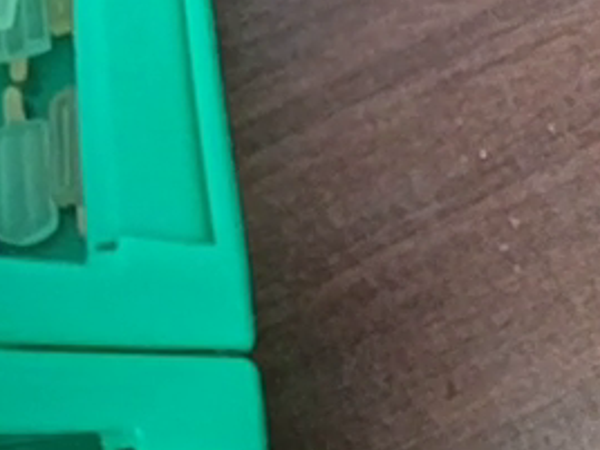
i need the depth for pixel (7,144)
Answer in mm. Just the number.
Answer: 150
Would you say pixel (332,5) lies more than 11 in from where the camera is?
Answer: Nope
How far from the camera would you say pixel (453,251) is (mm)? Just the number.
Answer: 151
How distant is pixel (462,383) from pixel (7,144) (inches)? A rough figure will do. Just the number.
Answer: 4
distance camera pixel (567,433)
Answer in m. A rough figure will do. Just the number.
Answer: 0.14
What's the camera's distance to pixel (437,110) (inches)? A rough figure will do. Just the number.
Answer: 6
